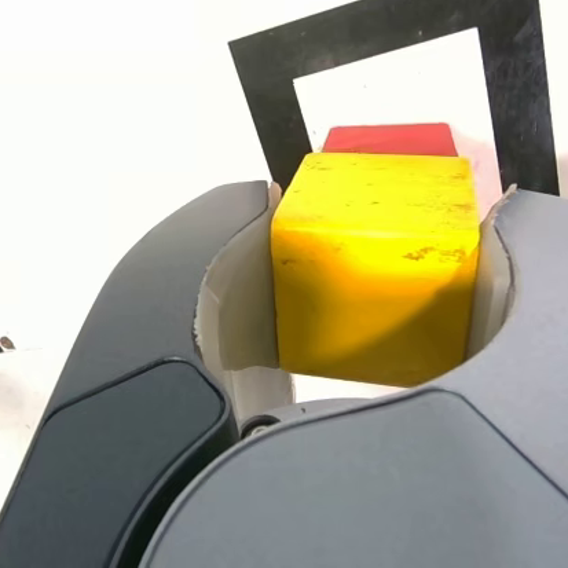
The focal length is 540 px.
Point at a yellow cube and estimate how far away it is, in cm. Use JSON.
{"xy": [374, 231], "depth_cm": 9.9}
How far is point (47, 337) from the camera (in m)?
0.27
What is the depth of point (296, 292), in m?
0.11
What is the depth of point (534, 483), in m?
0.05
